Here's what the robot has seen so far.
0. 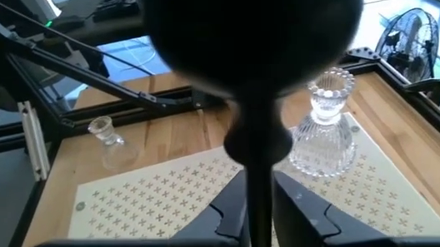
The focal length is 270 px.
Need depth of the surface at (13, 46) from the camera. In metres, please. 0.481
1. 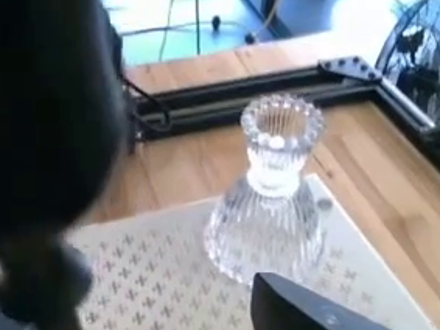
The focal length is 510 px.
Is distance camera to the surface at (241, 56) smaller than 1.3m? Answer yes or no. Yes
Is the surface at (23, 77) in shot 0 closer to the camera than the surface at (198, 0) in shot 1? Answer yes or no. Yes
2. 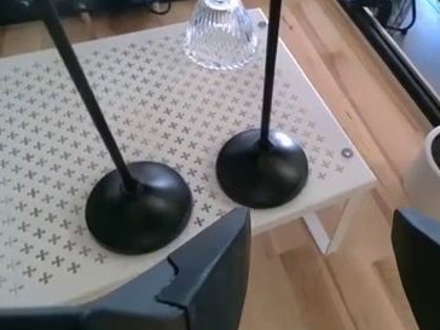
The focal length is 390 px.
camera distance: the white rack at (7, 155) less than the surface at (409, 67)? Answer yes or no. Yes
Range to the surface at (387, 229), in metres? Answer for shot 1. 0.544
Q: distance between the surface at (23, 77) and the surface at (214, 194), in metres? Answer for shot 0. 0.448
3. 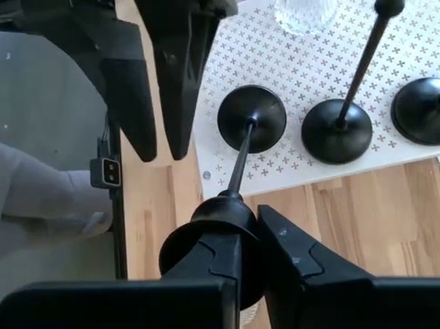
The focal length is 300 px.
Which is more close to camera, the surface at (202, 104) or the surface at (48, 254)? surface at (202, 104)
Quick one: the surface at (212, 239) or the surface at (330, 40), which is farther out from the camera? surface at (330, 40)
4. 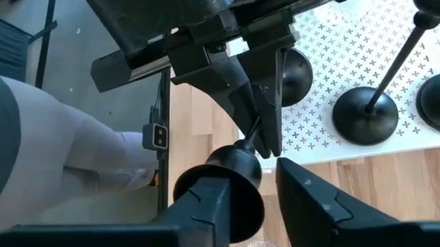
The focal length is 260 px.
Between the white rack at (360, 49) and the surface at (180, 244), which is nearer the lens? surface at (180, 244)
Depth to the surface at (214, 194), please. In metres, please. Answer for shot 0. 0.265
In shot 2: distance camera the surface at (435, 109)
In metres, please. 0.511
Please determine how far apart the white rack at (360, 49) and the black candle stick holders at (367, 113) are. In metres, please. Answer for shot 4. 0.094
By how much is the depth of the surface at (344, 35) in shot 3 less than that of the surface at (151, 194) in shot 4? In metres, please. 1.148
